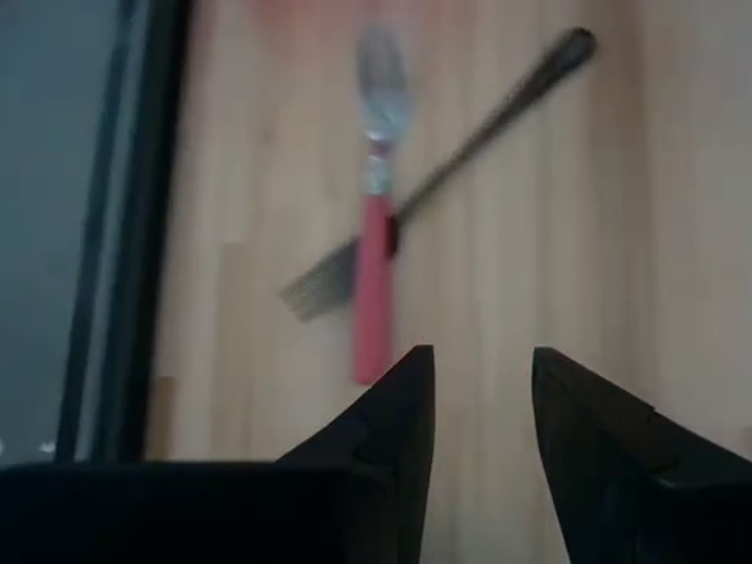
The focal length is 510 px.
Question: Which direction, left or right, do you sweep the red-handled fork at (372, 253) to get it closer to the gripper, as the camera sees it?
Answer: right

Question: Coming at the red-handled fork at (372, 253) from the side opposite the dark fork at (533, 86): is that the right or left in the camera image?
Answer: left

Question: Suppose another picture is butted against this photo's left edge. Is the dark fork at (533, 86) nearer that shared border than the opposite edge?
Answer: no

